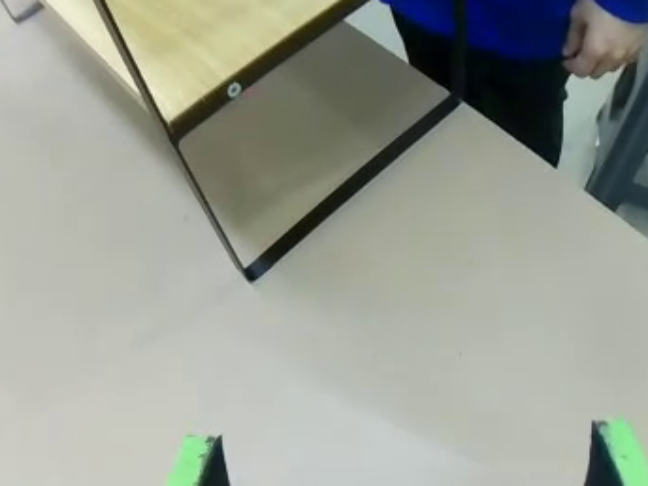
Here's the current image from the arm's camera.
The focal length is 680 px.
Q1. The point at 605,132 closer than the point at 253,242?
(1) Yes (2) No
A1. 2

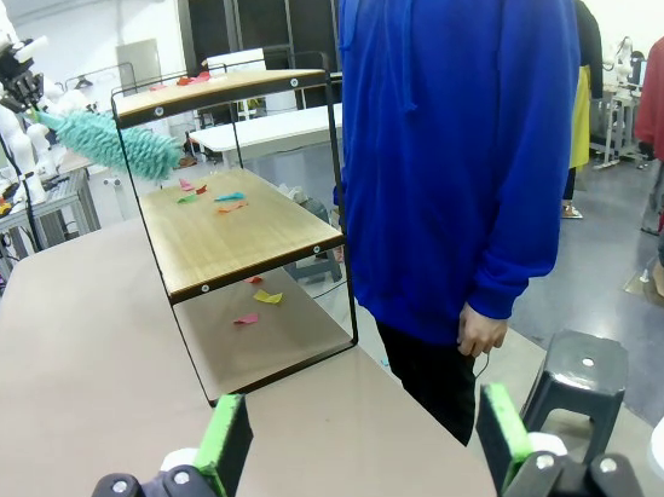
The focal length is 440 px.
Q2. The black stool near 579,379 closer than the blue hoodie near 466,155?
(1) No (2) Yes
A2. 1

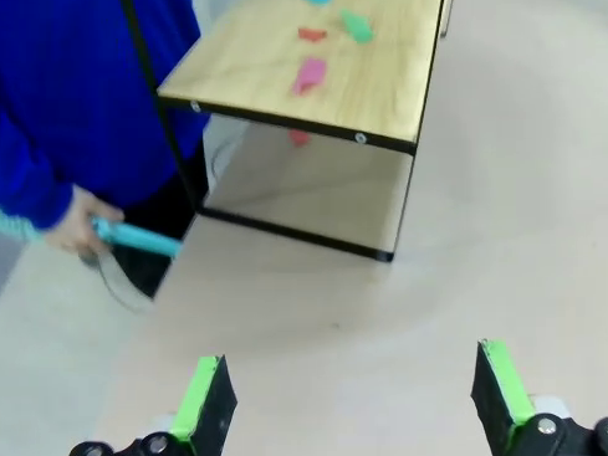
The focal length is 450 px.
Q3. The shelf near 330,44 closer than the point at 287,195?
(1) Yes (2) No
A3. 1

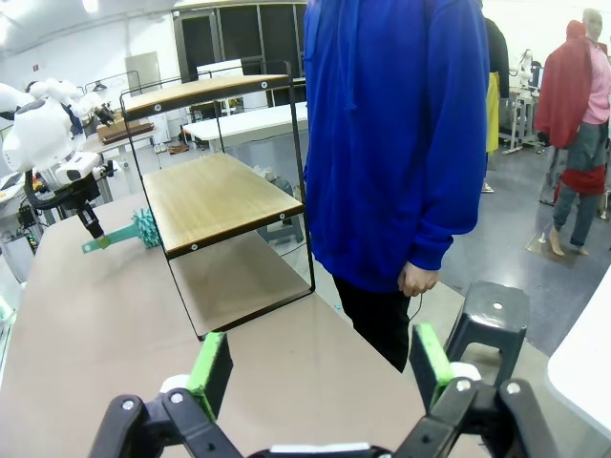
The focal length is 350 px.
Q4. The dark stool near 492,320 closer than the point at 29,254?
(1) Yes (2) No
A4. 1

